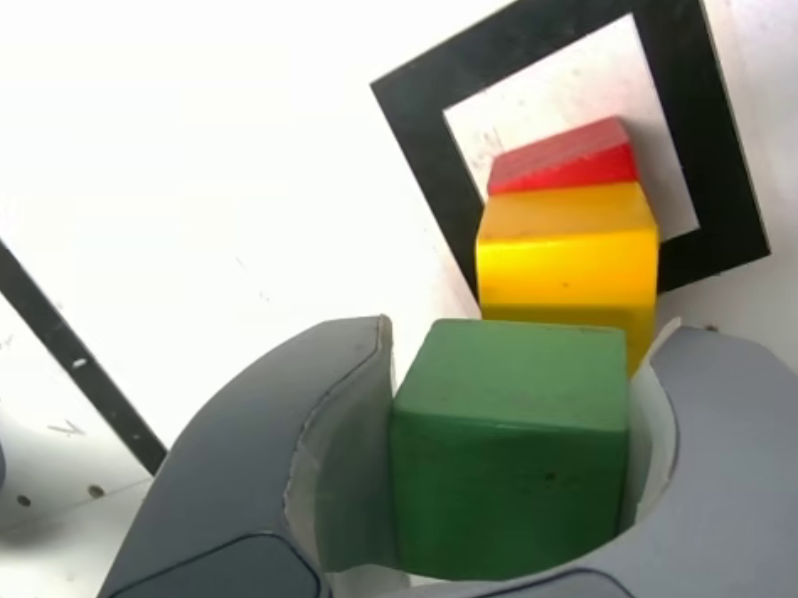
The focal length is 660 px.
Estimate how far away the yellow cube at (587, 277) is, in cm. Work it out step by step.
Actual span ~ 4.0 cm
Endpoints: (478, 277), (655, 277)
Span in pixels = 655 - 478 = 177 px
Depth = focal length * actual span / span in pixels = 660 * 4.0 / 177 = 14.9 cm
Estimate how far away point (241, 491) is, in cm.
8.0
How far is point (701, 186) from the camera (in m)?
0.209
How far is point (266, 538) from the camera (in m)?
0.074
